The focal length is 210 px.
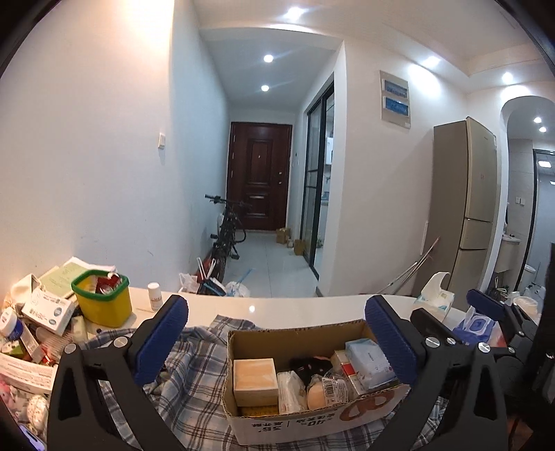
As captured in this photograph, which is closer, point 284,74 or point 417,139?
point 417,139

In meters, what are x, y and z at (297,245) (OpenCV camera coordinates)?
(0.309, 0.171, 3.192)

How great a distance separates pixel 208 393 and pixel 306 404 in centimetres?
14.6

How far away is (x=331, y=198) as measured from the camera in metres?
1.757

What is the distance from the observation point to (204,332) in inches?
13.42

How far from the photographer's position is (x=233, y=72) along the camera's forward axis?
6.916ft

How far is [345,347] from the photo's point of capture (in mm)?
293

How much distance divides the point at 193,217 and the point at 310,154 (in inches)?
71.97

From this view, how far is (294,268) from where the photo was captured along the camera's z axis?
8.729ft

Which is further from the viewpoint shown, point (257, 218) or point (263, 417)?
point (257, 218)

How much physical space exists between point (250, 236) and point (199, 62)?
120.44 inches

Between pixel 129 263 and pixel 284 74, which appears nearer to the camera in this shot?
pixel 129 263

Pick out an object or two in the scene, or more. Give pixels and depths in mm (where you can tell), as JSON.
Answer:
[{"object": "blue wipes pack", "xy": [477, 323]}, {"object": "open cardboard box", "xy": [302, 338], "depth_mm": 273}, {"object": "white pill bottle", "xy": [154, 297], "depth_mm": 419}, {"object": "yellow-green tub", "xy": [102, 298], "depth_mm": 291}, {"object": "tan box", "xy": [255, 380], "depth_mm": 203}, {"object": "white-blue packet", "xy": [368, 359], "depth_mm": 225}]

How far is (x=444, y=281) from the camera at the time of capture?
1374mm

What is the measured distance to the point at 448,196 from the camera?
1.362 m

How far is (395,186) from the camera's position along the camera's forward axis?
1546mm

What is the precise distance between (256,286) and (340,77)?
214.5 centimetres

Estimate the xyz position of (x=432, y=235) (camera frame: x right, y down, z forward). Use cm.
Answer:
(142.6, 0.6, 158.5)
